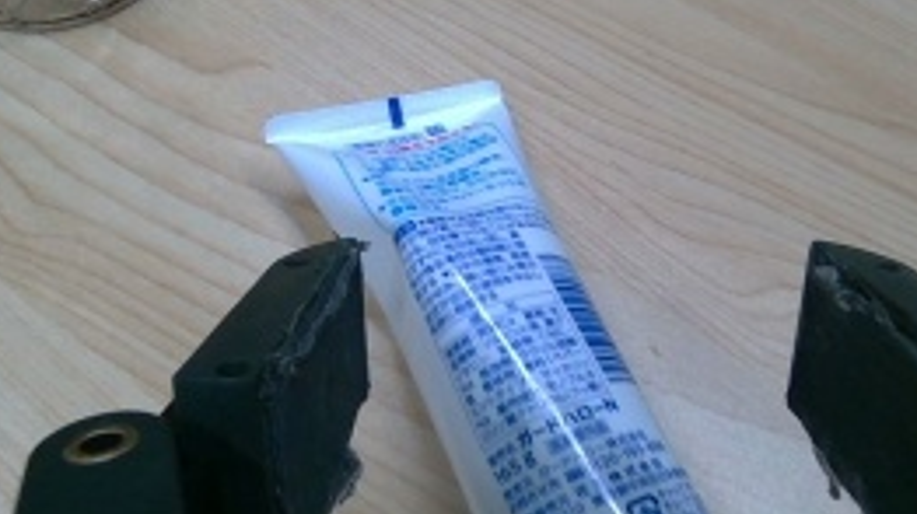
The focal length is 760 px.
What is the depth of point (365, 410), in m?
0.17
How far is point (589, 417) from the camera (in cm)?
13.4
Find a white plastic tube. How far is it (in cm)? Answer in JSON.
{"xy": [523, 375], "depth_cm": 13.8}
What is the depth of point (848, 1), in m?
0.25
